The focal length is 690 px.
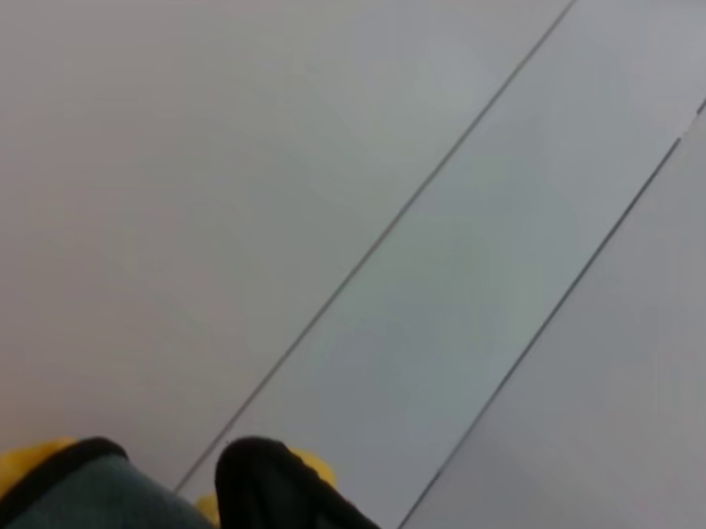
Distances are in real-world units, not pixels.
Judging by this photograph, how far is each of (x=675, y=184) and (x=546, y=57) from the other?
1.430ft

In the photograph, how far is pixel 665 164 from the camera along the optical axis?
2.748ft

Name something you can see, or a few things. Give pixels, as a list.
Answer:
- towel (92, 488)

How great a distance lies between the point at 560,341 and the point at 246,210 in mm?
550

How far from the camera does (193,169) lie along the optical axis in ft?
0.91

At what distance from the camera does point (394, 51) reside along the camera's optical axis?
340 mm

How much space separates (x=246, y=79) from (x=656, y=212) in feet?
2.19

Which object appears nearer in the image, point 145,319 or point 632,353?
point 145,319

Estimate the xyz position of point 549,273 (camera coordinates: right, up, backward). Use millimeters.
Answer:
(193, -8, -689)

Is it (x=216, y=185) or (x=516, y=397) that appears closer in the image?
(x=216, y=185)

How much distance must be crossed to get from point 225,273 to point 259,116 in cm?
7.2

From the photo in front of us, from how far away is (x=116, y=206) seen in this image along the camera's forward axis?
0.26m

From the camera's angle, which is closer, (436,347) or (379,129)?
(379,129)

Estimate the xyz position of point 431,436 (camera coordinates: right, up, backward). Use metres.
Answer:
(0.070, -0.153, -0.621)

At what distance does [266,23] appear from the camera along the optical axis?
0.27m

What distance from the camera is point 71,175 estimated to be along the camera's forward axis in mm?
242

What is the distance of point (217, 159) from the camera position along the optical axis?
0.28 meters

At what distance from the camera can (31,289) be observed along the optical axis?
0.809ft
